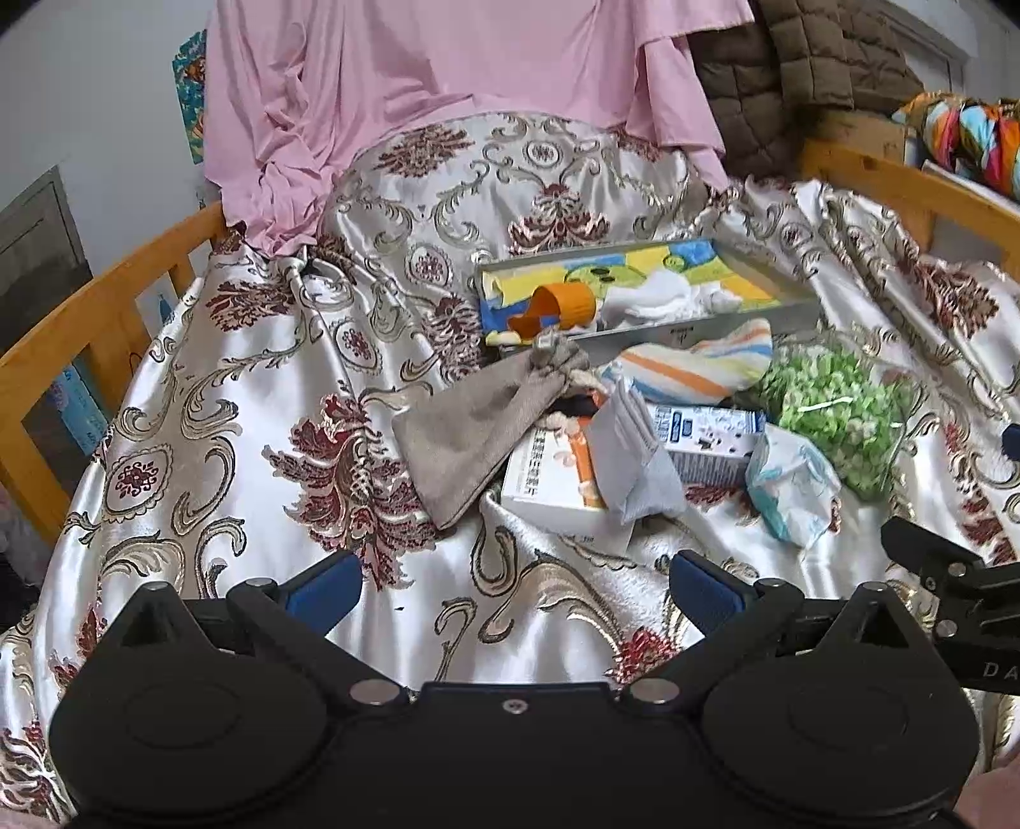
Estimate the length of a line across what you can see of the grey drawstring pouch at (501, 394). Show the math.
Real size ≈ 13.4 cm
Endpoints: (413, 481), (561, 337)
Size in pixels = √((561 - 413)² + (481 - 337)²) = 206 px
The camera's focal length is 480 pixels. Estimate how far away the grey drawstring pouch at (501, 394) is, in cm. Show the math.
Depth = focal length × real size / size in pixels = 480 × 13.4 / 206 = 31.2 cm
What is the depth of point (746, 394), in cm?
35.7
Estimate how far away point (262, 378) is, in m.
0.343
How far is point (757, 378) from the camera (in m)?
0.334
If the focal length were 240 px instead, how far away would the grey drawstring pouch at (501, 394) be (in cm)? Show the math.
Depth = focal length × real size / size in pixels = 240 × 13.4 / 206 = 15.6 cm
